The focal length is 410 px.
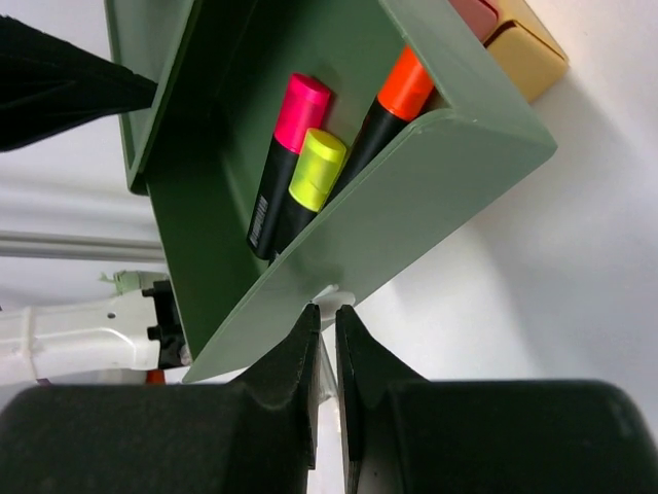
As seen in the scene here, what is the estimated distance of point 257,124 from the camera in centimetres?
25.0

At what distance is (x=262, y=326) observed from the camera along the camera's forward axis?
16.0cm

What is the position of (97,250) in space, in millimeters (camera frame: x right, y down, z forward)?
(-401, -2, 672)

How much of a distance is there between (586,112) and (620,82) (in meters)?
0.021

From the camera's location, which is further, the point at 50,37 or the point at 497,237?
the point at 497,237

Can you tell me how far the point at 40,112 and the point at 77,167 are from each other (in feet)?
1.816

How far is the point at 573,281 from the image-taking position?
24.4cm

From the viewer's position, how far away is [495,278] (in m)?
0.287

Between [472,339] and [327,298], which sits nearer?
[327,298]

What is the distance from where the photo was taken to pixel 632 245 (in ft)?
0.723

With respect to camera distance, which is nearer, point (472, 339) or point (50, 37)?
point (50, 37)

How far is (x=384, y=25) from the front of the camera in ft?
0.555

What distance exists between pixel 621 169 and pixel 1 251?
0.754m

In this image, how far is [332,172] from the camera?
188 millimetres

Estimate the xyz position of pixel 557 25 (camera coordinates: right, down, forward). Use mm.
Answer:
(144, -147, 260)

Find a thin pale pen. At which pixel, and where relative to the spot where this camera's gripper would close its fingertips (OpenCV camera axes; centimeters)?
(331, 295), offset (0.1, -0.6, -0.4)

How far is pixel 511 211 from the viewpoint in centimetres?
27.9

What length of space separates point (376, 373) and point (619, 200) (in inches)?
8.49
